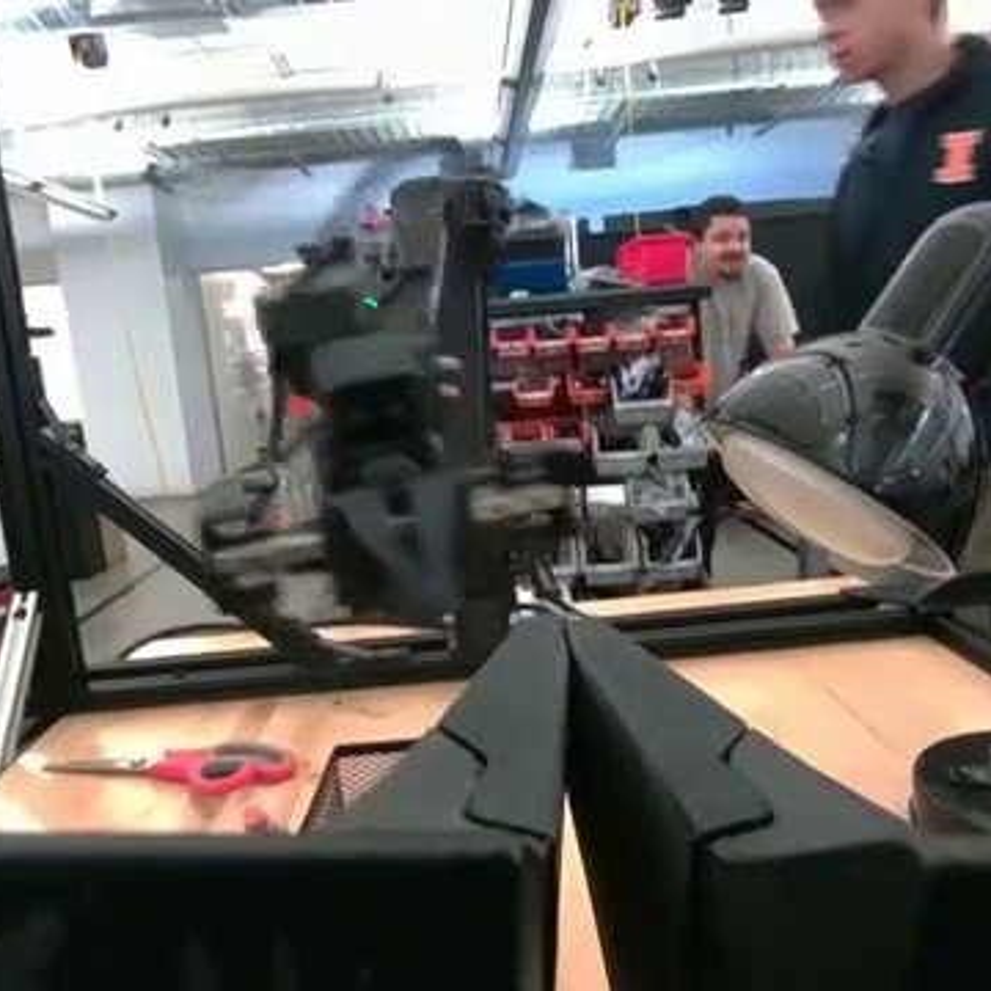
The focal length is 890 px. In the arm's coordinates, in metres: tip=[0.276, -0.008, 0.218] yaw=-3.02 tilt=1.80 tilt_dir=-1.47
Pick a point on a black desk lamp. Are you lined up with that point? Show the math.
Black desk lamp: at (907, 414)
Where the gripper would land if lowered straight down: below the picture
Error right in the picture ≈ 0.172 m
Error up in the picture ≈ 0.269 m
Picture right, in the arm's axes = (cos(yaw), sin(yaw)) = (cos(-3.02), sin(-3.02)) = (-0.993, -0.121)
Picture up, in the arm's axes = (-sin(yaw), cos(yaw)) = (0.121, -0.993)
Move = error right × picture right + error up × picture up = 0.172 × (-0.993, -0.121) + 0.269 × (0.121, -0.993) = (-0.138, -0.288) m
Goal = tip + move = (0.276, -0.008) + (-0.138, -0.288) = (0.138, -0.296) m
Length of the move = √((-0.138)² + (-0.288)²) = 0.319 m
Lined up (within 0.02 m)? 0.319 ≥ 0.02, so no
